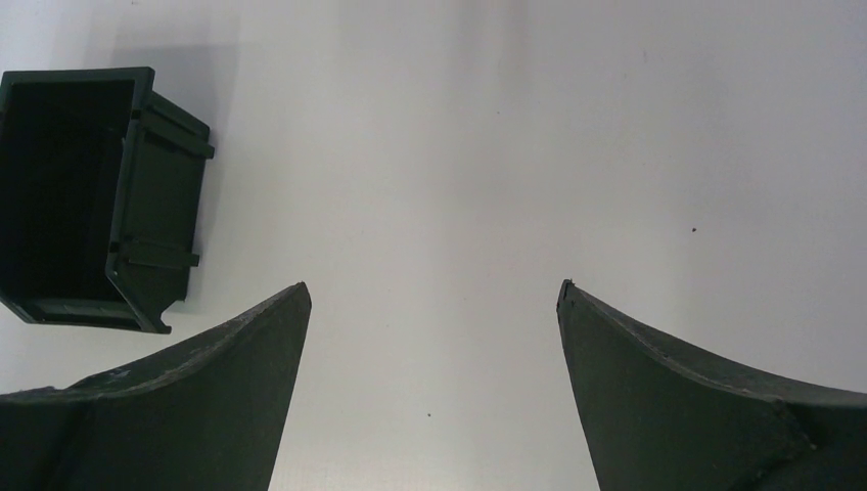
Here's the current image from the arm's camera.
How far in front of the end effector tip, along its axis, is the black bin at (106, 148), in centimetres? 22.1 centimetres
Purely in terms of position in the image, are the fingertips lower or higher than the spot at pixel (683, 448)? higher
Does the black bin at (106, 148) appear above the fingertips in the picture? yes
